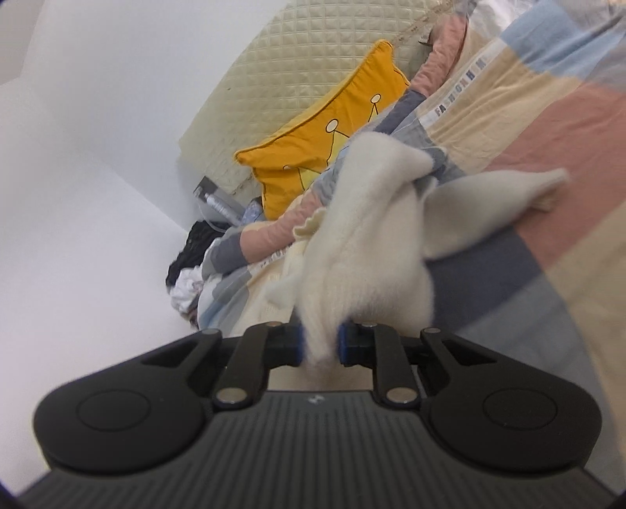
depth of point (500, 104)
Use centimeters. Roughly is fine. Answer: Around 37 cm.
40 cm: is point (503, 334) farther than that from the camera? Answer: no
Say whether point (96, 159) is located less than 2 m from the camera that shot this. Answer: yes
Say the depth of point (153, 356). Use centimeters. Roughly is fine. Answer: Around 7 cm.
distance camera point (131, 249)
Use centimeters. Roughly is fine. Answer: Close to 127 cm.
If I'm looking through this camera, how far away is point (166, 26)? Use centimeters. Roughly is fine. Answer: I'd estimate 90 cm.
